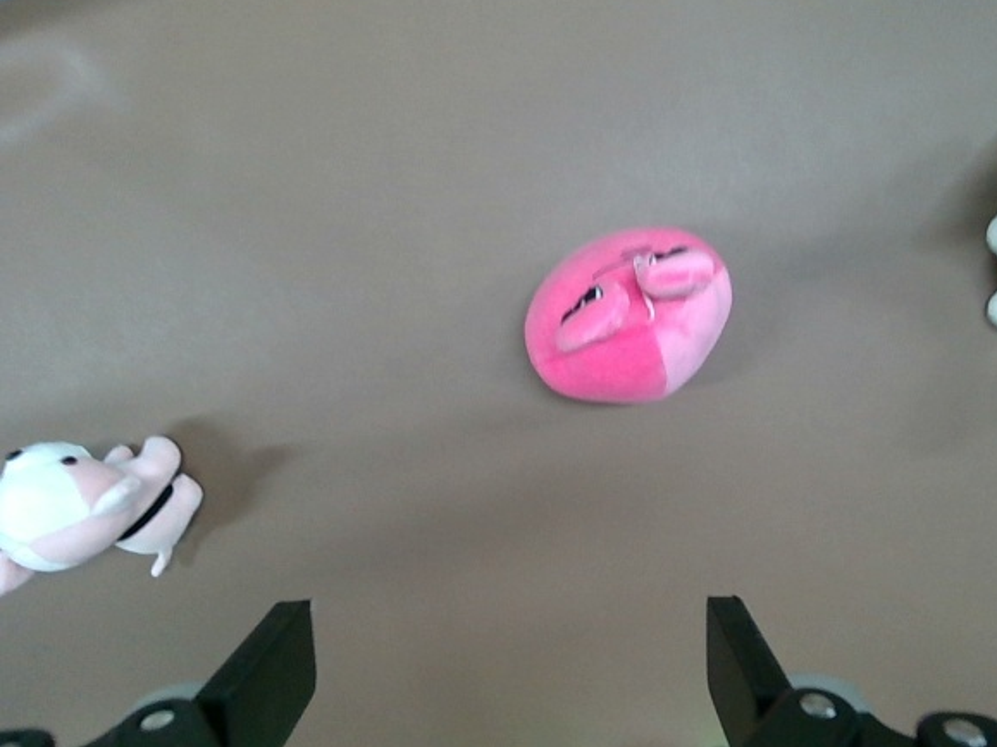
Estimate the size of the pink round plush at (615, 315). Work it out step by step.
Actual size ≈ 18.0 cm
Opposite edges: (526, 315), (729, 315)
Size in pixels = 729 − 526 = 203 px
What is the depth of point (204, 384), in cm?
71.5
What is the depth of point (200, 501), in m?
0.73
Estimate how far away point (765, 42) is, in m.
0.63
